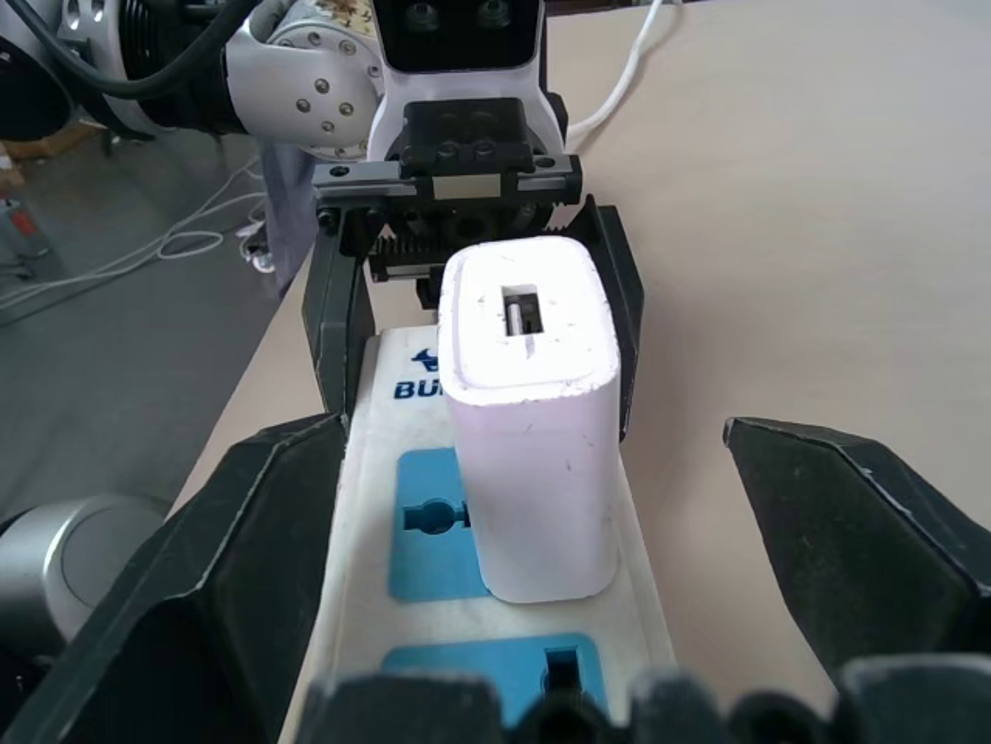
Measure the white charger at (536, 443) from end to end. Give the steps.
Actual size ≈ 6.4 cm
Edge pixels: (518, 241), (550, 600)
Size in the image = √((550 - 518)² + (600 - 241)²) = 360 px
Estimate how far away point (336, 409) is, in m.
0.149
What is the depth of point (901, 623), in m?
0.064
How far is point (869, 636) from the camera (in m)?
0.069
